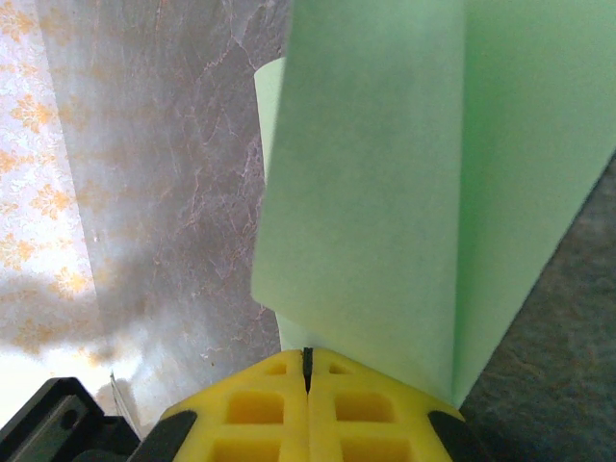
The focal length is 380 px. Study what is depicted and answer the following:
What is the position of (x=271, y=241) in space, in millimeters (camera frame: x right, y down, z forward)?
(-11, 4, 101)

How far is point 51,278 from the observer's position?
24.20 inches

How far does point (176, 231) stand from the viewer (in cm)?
18.1

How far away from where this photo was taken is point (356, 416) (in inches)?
2.86

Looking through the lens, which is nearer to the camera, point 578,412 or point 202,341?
point 578,412

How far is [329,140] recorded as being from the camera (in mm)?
77

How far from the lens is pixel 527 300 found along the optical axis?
0.05 meters

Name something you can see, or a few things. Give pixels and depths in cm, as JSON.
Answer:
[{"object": "green paper sheet", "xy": [365, 192], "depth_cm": 7.3}, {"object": "table", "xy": [183, 144], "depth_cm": 15.2}]

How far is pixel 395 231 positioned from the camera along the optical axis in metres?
0.07

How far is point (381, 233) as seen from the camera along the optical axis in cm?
7.2

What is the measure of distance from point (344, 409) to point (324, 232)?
0.118 feet

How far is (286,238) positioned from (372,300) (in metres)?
0.03

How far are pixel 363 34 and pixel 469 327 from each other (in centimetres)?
5.4

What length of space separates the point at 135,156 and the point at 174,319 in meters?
0.10

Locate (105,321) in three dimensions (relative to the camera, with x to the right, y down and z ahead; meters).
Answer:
(-0.314, 0.143, 0.568)

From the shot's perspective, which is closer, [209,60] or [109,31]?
[209,60]

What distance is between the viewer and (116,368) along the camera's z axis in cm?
56.0

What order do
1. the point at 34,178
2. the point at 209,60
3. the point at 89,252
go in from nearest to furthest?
the point at 209,60
the point at 89,252
the point at 34,178
